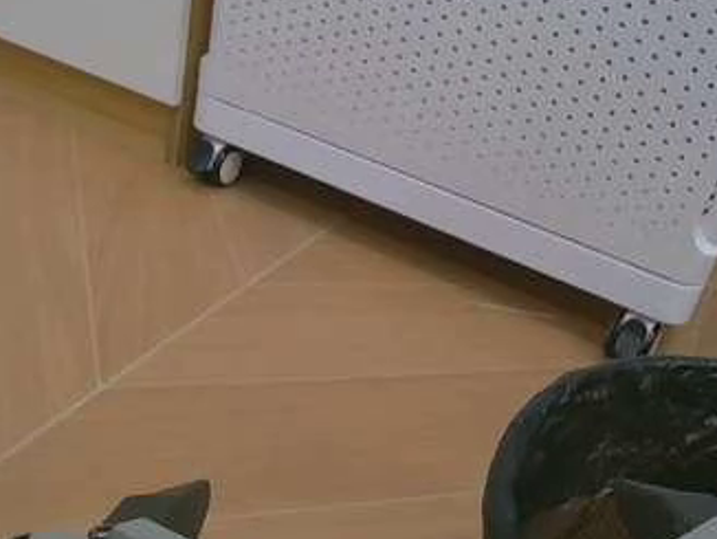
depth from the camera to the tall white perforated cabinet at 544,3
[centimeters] approximately 73.7 cm
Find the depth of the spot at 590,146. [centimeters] approximately 76.6 cm
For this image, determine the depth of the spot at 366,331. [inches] approximately 31.2 in
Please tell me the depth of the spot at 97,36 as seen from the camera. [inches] approximately 37.7 in
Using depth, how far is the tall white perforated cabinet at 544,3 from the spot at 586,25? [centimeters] approximately 4.0 cm
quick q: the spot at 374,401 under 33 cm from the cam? no
